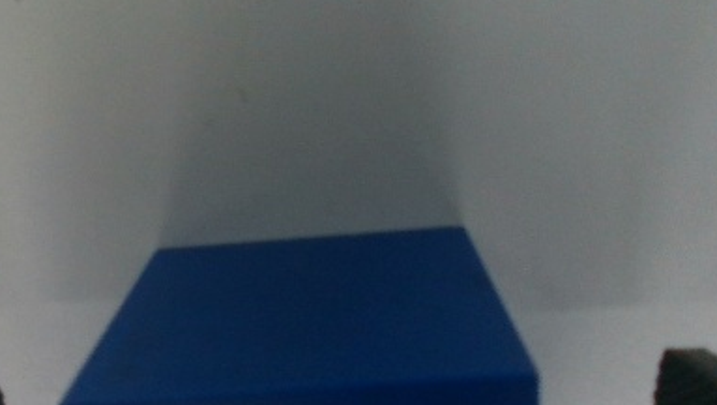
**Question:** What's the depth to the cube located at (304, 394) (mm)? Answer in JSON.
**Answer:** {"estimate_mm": 109}

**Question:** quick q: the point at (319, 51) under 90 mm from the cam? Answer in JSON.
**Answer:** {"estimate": false}

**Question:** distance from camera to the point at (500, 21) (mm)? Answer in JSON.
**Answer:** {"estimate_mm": 147}

